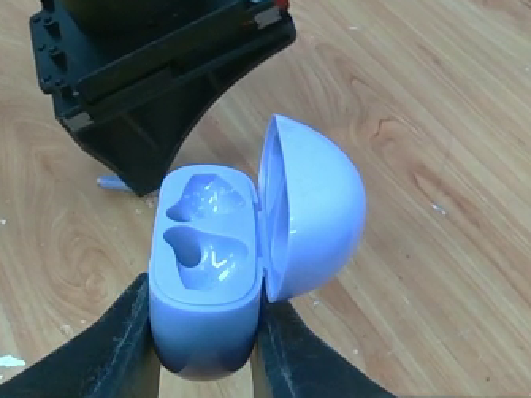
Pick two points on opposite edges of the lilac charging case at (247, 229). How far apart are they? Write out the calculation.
True span ≈ 4.6 cm
Endpoints: (151, 322), (334, 145)
Span in pixels = √((334 − 151)² + (322 − 145)²) = 255 px
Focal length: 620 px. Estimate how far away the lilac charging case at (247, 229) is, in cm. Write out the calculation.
Distance from the camera = focal length × true span / span in pixels = 620 × 4.6 / 255 = 11.2 cm
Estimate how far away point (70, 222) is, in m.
0.310
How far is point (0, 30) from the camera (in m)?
0.397
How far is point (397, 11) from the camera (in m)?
0.458
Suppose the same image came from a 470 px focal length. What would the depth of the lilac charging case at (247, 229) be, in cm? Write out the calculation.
Distance from the camera = focal length × true span / span in pixels = 470 × 4.6 / 255 = 8.5 cm
